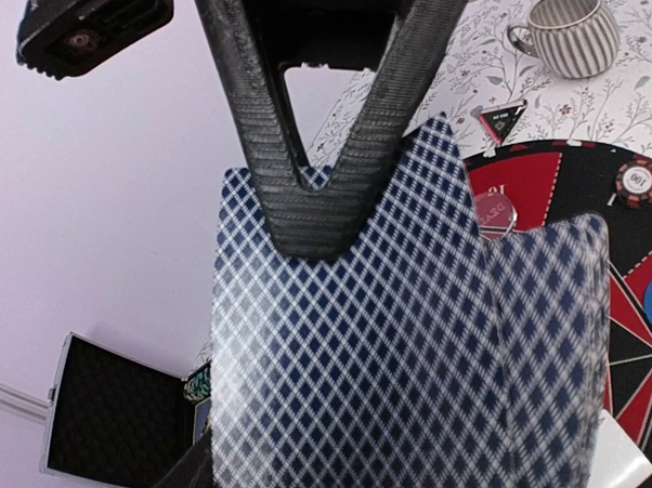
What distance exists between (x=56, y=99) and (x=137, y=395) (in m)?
0.463

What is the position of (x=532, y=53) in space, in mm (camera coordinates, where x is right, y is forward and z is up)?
(238, 343, 221)

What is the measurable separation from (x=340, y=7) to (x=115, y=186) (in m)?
0.543

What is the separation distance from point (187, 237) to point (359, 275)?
56.8cm

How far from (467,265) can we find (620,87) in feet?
1.251

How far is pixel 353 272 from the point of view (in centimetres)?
7.3

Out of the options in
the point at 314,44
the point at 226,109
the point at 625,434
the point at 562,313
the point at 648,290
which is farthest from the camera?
the point at 226,109

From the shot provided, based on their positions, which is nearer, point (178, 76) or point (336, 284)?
point (336, 284)

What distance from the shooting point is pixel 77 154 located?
464 millimetres

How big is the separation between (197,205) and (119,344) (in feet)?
0.905

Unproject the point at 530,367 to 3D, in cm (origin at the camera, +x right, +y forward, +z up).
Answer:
(3.2, 5.0, -2.0)

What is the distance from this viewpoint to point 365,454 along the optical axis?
2.37 inches

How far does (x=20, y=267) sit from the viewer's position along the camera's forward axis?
43.6cm

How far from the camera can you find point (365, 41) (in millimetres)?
94

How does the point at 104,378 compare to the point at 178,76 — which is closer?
the point at 104,378

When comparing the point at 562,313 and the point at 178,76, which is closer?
the point at 562,313

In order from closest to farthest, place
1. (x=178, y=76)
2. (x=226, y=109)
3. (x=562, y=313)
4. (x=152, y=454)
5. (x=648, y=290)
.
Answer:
(x=562, y=313), (x=648, y=290), (x=152, y=454), (x=178, y=76), (x=226, y=109)

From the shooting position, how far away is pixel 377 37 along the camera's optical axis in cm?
9.3

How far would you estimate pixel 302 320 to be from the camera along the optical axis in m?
0.073

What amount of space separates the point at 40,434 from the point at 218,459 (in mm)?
632

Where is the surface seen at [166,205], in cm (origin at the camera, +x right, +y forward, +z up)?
(-25.9, 56.0, 6.3)

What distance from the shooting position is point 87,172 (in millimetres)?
478

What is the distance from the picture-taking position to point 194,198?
1.918ft
